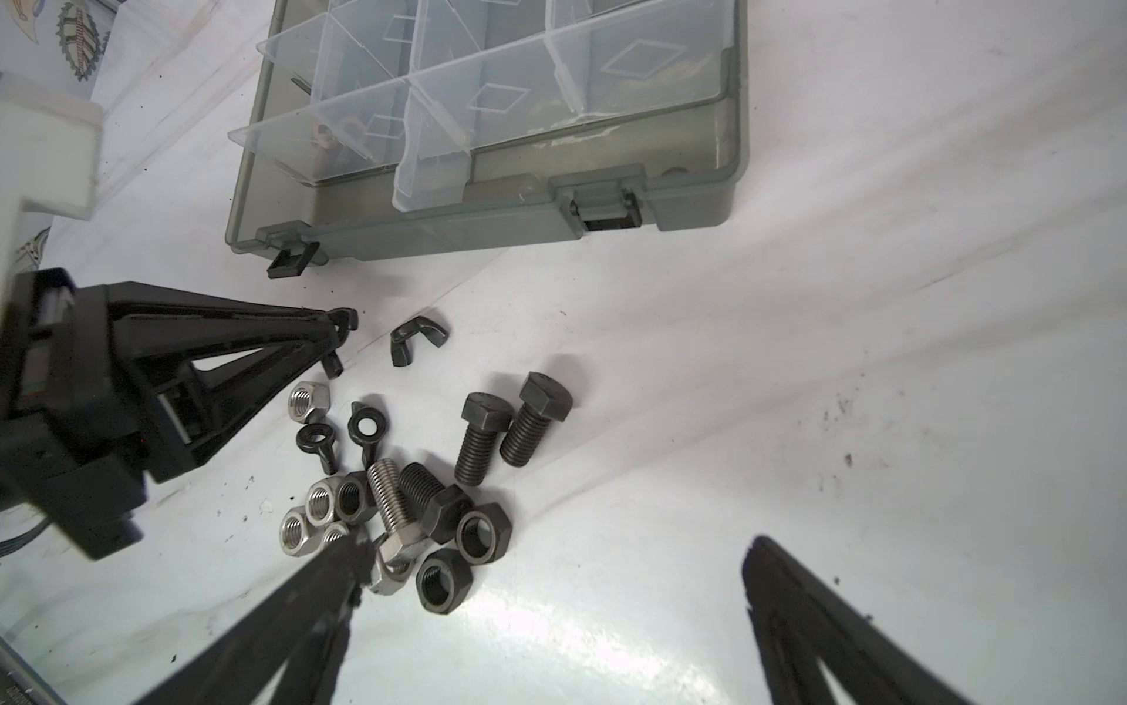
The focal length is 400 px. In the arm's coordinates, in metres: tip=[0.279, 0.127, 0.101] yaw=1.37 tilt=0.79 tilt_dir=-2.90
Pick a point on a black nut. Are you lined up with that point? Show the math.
Black nut: at (483, 537)
Where the gripper would land, going straight down: (625, 500)
Error right in the picture ~ -0.072 m
Error up in the picture ~ -0.020 m
Picture right, in the arm's axes = (cos(yaw), sin(yaw)) = (cos(1.37), sin(1.37)) = (0.199, 0.980)
Picture up, in the arm's axes = (-sin(yaw), cos(yaw)) = (-0.980, 0.199)
Move = error right * picture right + error up * picture up = -0.072 * (0.199, 0.980) + (-0.020) * (-0.980, 0.199) = (0.005, -0.075) m
New position = tip + move = (0.279, 0.127) + (0.005, -0.075) = (0.284, 0.052) m
Length of the move = sqrt(0.005**2 + (-0.075)**2) = 0.075 m
Lined up (within 0.02 m)? 0.075 >= 0.02, so no
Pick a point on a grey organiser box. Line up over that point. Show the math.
Grey organiser box: at (295, 226)
Where the gripper would land, going straight down: (625, 500)
Error right in the picture ~ -0.171 m
Error up in the picture ~ 0.135 m
Picture right, in the arm's axes = (cos(yaw), sin(yaw)) = (cos(1.37), sin(1.37)) = (0.199, 0.980)
Picture up, in the arm's axes = (-sin(yaw), cos(yaw)) = (-0.980, 0.199)
Move = error right * picture right + error up * picture up = -0.171 * (0.199, 0.980) + 0.135 * (-0.980, 0.199) = (-0.166, -0.141) m
New position = tip + move = (0.279, 0.127) + (-0.166, -0.141) = (0.113, -0.014) m
Length of the move = sqrt((-0.166)**2 + (-0.141)**2) = 0.218 m
Lined up before moving (within 0.02 m)? 0.218 >= 0.02, so no
